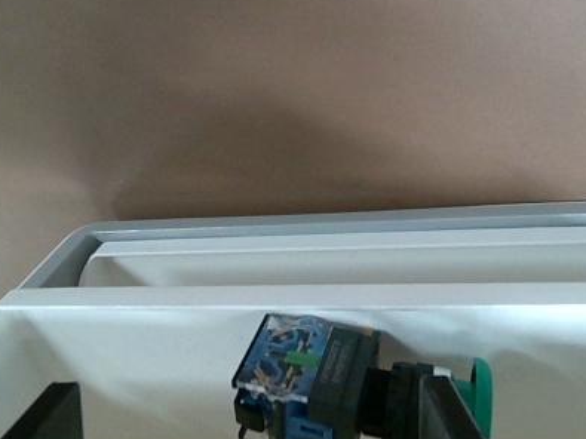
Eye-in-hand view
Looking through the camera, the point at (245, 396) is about 182 mm away.
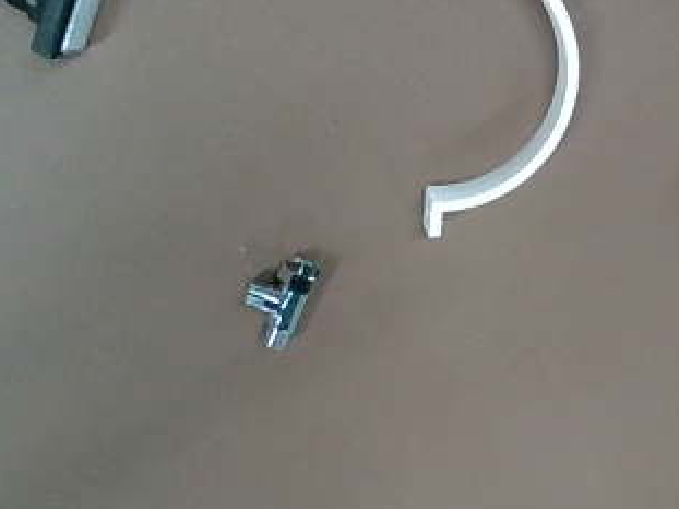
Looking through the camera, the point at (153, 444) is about 592 mm away.
